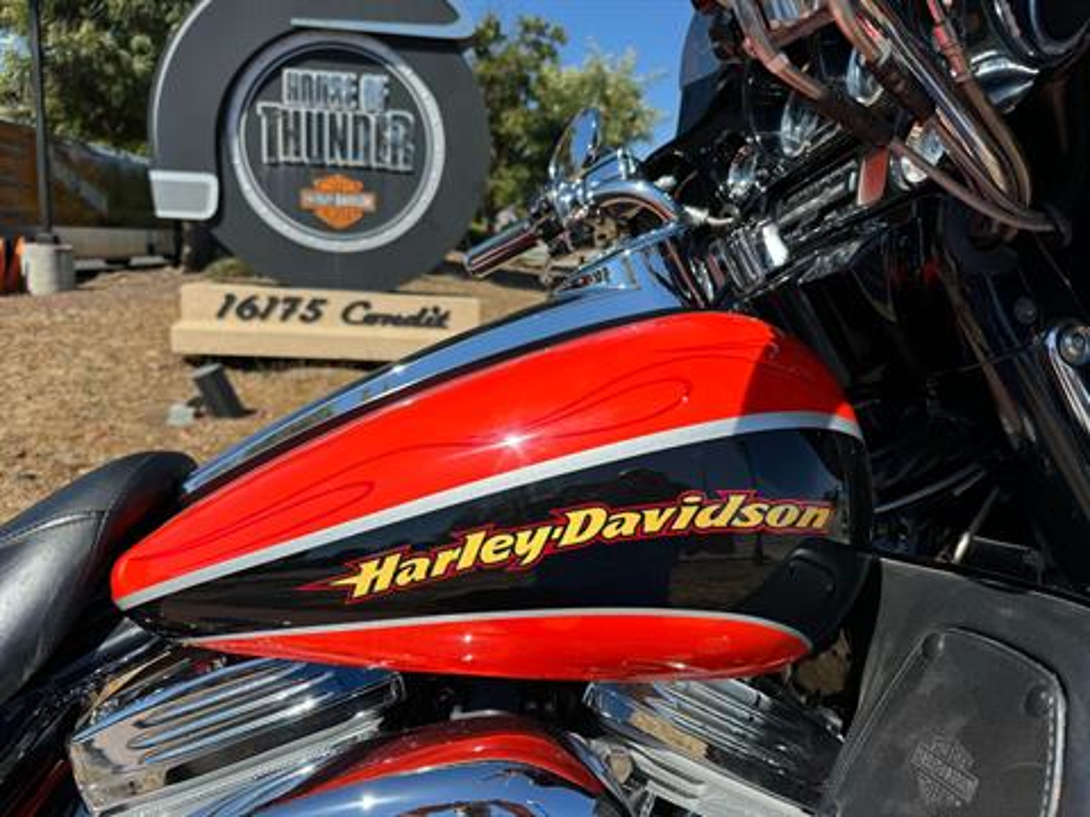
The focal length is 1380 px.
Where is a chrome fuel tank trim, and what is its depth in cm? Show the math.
Position in the image: (552, 321)
Endpoints: (185, 489), (684, 257)
Size in pixels = sqrt((684 - 185)**2 + (489 - 257)**2) = 550 px
True size ~ 43.4 cm
Distance = focal length * true size / size in pixels = 1380 * 43.4 / 550 = 108.9 cm
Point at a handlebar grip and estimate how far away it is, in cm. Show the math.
Position in the image: (500, 248)
Endpoints: (466, 271), (534, 230)
Size in pixels = sqrt((534 - 466)**2 + (271 - 230)**2) = 79 px
True size ~ 8.1 cm
Distance = focal length * true size / size in pixels = 1380 * 8.1 / 79 = 141.5 cm
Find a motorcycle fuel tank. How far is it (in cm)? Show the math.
Position in the image: (543, 516)
Endpoints: (114, 584), (864, 468)
Size in pixels = sqrt((864 - 114)**2 + (584 - 468)**2) = 759 px
True size ~ 54.5 cm
Distance = focal length * true size / size in pixels = 1380 * 54.5 / 759 = 99.1 cm
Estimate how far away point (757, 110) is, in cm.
115.5
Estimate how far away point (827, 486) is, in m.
1.009
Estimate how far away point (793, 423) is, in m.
0.992
